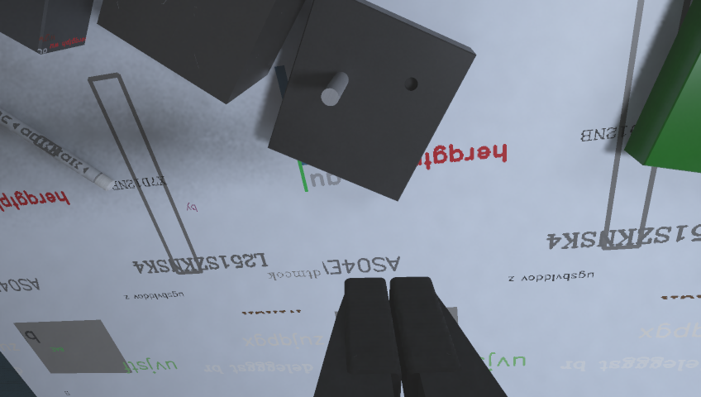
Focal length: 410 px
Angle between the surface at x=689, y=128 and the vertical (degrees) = 90
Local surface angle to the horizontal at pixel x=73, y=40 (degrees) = 90
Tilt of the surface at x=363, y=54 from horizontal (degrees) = 0
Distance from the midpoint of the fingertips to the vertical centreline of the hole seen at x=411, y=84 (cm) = 2.6
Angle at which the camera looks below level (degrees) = 60
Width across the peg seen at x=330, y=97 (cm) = 0.6
